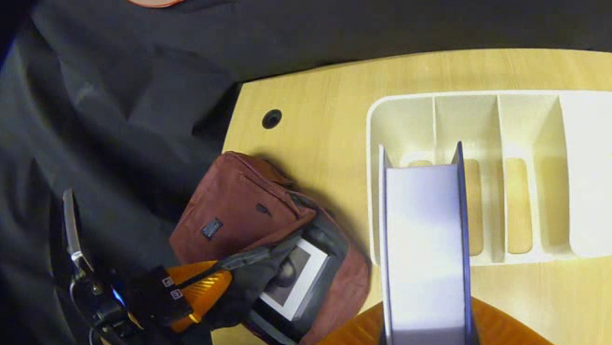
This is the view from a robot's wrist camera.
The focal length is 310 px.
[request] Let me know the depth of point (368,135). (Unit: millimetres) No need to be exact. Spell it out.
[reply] three hundred seventy millimetres
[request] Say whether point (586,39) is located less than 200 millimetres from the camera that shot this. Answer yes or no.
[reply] no
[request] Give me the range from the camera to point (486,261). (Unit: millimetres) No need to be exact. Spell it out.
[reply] three hundred seventy-seven millimetres
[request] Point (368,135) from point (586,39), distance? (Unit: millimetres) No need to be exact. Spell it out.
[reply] four hundred ninety-two millimetres
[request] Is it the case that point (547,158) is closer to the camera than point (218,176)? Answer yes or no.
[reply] yes
